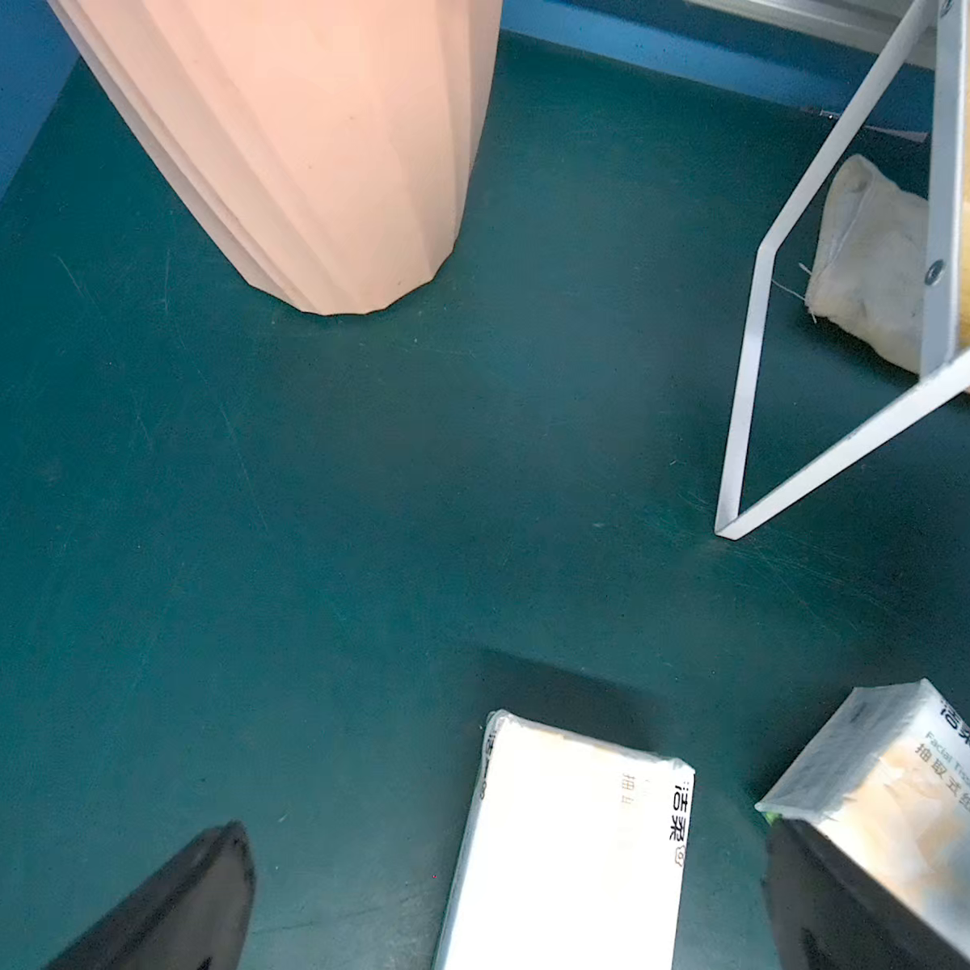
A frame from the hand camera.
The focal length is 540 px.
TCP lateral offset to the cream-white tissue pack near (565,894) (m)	0.023 right
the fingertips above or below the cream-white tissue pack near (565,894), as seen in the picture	above
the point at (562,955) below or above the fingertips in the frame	below
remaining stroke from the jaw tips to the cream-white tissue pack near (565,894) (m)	0.063
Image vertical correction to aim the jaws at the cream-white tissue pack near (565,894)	down
